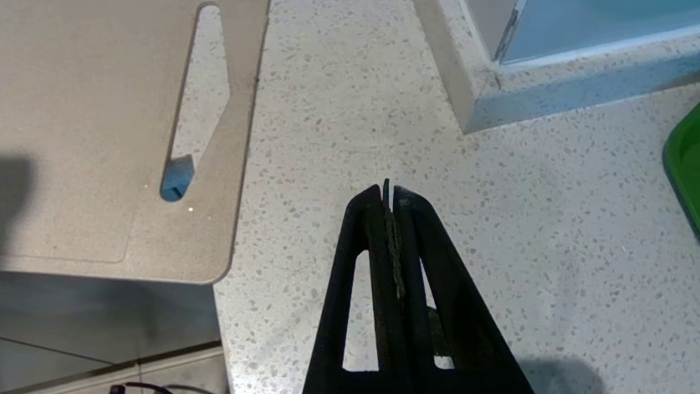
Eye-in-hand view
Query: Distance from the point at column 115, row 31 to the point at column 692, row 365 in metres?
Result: About 0.400 m apart.
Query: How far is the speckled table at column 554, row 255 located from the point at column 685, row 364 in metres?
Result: Approximately 0.086 m.
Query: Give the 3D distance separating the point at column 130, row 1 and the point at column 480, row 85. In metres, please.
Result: Around 0.246 m.
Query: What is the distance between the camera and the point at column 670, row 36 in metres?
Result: Roughly 0.301 m from the viewpoint.
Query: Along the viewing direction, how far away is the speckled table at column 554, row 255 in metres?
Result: Estimated at 0.303 m.
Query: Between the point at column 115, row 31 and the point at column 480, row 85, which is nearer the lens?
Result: The point at column 480, row 85 is in front.
